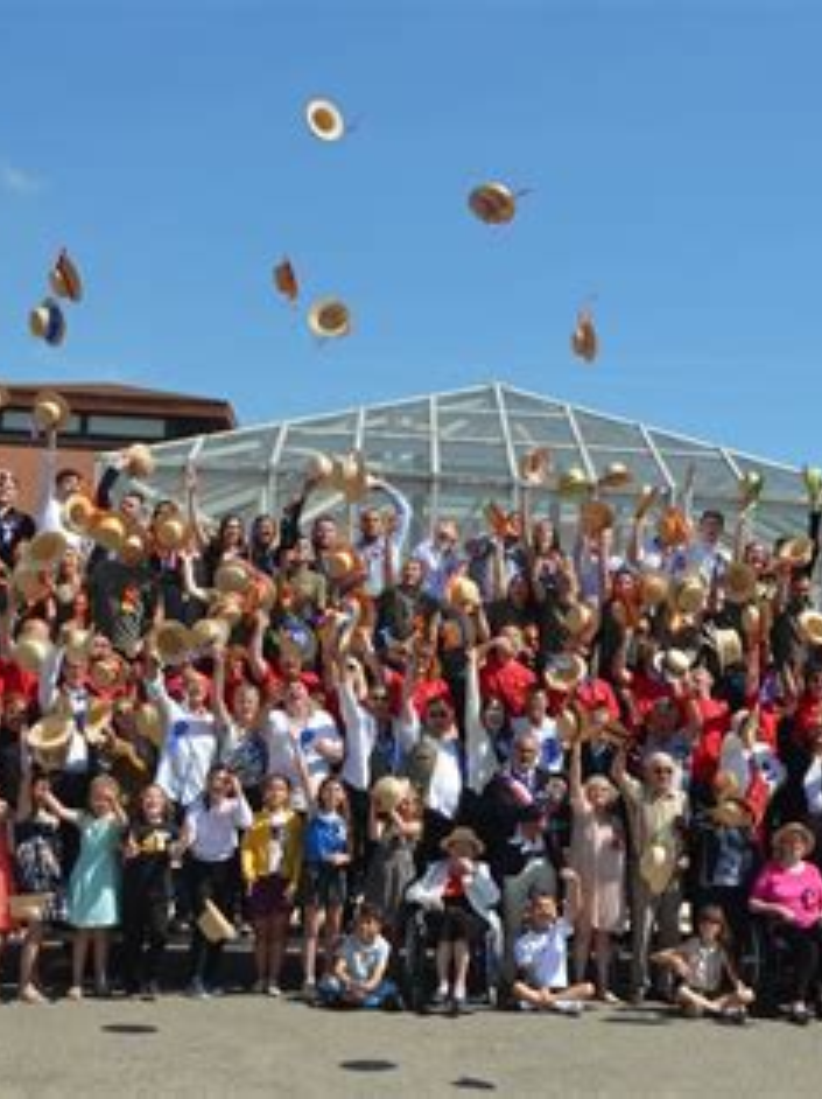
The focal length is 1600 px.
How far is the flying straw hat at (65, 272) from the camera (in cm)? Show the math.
Edge pixels: (57, 252), (78, 301)
Real span ≈ 38.3 cm
Apparent span = sqrt((78 - 57)^2 + (301 - 252)^2) = 53 px
Distance from the camera = focal length * real span / apparent span = 1600 * 38.3 / 53 = 1156.2 cm
